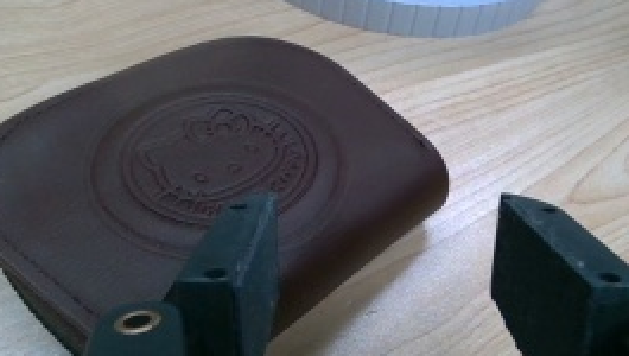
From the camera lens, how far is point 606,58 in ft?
0.76

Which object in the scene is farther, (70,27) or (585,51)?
(585,51)

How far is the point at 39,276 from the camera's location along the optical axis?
10.5cm

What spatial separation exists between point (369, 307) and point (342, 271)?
0.02m

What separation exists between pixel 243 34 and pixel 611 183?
0.15 m

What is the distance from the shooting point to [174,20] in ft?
0.72

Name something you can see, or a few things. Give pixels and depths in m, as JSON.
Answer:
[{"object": "brown leather pouch", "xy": [193, 183], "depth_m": 0.126}]

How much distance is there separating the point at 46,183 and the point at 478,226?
0.400 ft

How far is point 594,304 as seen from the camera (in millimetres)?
68

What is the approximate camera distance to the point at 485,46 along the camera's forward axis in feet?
0.75

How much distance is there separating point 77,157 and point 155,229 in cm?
3.0

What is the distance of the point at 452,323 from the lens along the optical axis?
0.456ft

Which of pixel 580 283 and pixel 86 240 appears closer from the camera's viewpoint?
pixel 580 283

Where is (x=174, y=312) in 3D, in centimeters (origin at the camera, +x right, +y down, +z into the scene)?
(-1.8, 1.8, 6.8)

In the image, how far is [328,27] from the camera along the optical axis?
0.745 feet

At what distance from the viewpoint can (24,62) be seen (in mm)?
195

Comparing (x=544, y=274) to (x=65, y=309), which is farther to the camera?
(x=65, y=309)

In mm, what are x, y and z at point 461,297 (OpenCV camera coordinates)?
(42, 35, 145)
